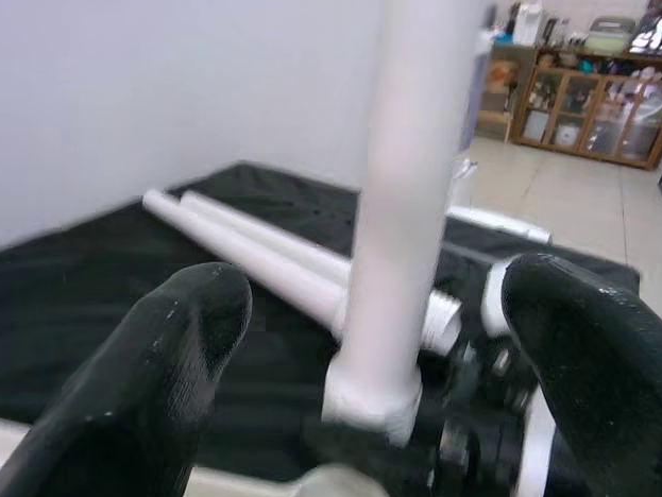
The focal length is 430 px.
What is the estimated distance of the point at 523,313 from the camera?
9.1cm

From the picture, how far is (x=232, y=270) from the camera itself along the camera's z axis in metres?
0.10

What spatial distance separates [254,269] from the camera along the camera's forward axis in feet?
1.41

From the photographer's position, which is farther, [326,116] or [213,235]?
[326,116]

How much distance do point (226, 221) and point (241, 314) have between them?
46.9cm

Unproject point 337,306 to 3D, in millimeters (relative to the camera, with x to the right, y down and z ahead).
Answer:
(6, 49, 357)

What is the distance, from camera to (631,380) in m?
0.06

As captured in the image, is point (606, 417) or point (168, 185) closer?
point (606, 417)

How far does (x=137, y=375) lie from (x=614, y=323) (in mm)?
72

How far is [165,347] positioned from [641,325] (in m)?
0.07

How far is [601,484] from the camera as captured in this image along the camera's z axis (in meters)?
0.07

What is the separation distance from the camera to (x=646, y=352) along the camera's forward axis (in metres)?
0.06

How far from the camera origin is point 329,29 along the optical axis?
82.6 centimetres

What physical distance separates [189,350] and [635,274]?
24.92 inches

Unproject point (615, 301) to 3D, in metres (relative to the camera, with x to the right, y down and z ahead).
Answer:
(0.048, 0.009, 0.070)

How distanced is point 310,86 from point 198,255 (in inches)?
19.21

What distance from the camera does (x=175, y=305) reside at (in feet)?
0.24

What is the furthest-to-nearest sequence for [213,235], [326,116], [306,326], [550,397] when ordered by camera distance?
1. [326,116]
2. [213,235]
3. [306,326]
4. [550,397]

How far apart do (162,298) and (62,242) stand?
20.91 inches

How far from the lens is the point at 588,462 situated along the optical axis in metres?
0.07

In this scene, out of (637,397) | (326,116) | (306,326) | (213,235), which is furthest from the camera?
(326,116)

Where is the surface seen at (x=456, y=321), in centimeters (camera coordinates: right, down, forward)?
(9.6, 5.6, 32.4)
